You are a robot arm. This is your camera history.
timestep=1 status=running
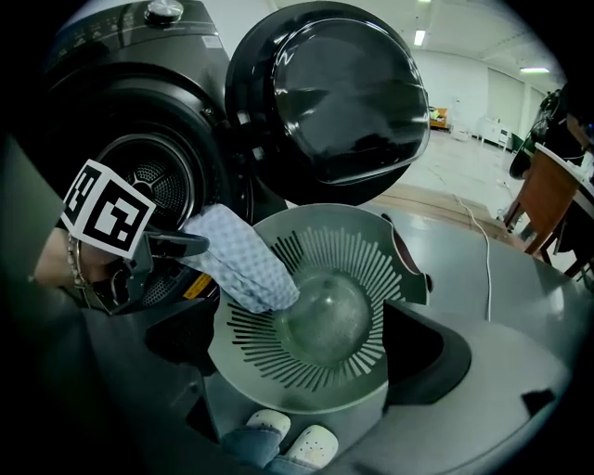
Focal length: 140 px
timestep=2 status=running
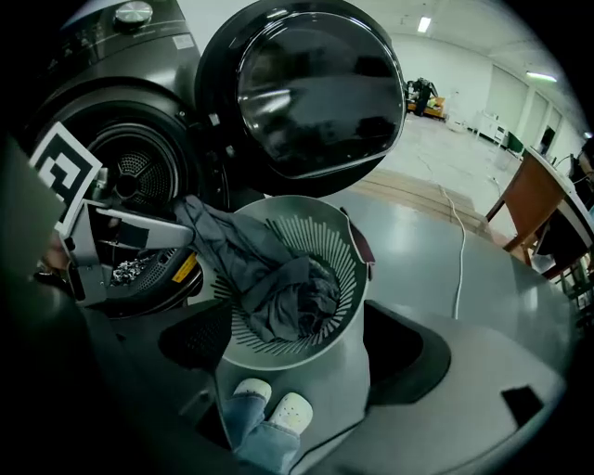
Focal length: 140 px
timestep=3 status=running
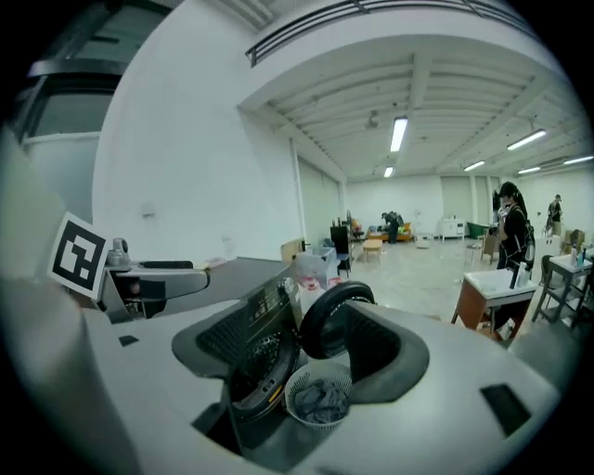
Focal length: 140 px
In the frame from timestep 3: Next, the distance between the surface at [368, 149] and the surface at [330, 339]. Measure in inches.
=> 153
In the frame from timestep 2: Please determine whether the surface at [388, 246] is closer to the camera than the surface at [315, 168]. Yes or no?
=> No
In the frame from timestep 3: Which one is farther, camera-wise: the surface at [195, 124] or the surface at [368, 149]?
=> surface at [368, 149]
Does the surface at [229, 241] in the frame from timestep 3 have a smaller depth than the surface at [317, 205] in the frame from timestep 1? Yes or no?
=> No
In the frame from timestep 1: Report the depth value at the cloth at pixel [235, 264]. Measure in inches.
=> 10
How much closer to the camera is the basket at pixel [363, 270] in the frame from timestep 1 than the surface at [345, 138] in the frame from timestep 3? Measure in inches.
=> 85
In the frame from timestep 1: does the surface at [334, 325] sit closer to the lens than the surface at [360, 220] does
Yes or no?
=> No
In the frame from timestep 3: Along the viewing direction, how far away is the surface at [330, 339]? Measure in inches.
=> 23
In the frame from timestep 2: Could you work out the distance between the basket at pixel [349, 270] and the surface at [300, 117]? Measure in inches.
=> 12
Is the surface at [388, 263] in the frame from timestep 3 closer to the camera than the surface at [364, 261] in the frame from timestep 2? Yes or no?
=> No
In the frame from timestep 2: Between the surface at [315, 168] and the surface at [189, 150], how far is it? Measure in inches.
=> 10
